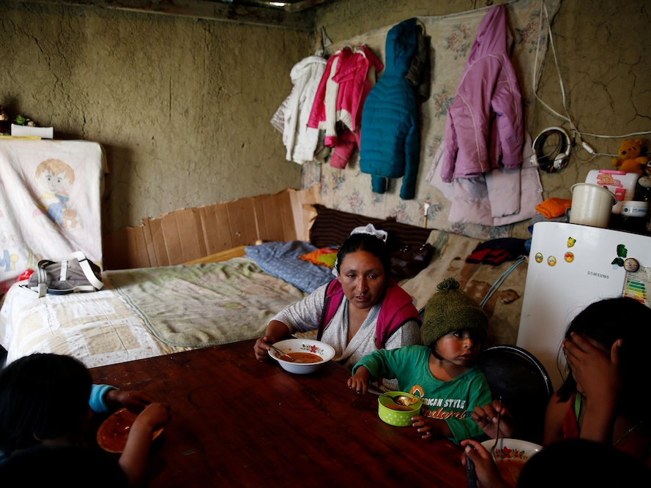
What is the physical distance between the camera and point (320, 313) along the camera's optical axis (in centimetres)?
178

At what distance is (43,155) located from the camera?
3.34 meters

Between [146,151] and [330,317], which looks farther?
[146,151]

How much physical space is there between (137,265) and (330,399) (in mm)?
3263

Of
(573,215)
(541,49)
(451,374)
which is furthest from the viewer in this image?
(541,49)

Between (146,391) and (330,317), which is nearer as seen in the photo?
(146,391)

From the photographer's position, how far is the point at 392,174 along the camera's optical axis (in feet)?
11.2

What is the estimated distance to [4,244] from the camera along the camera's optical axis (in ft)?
10.7

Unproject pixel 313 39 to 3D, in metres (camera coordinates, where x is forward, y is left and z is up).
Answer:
(4.52, 0.12, 2.03)

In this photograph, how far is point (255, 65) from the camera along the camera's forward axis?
427 cm

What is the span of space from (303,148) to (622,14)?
2527 mm

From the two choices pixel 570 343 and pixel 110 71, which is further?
pixel 110 71

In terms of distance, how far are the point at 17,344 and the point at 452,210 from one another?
8.86 feet

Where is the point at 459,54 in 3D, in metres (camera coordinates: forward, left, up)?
(3.12, -0.92, 1.30)

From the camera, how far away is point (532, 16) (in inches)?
104

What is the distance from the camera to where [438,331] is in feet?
4.44

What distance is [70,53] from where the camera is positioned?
11.6 feet

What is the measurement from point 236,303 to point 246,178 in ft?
5.59

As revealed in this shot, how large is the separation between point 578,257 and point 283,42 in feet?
11.6

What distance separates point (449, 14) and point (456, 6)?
0.06 meters

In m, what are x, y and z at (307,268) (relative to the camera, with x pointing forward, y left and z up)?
(3.68, 0.14, -0.19)

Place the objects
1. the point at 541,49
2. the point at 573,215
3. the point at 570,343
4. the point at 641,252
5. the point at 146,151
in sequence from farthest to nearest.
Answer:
the point at 146,151, the point at 541,49, the point at 573,215, the point at 641,252, the point at 570,343

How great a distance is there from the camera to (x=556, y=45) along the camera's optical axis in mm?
2560
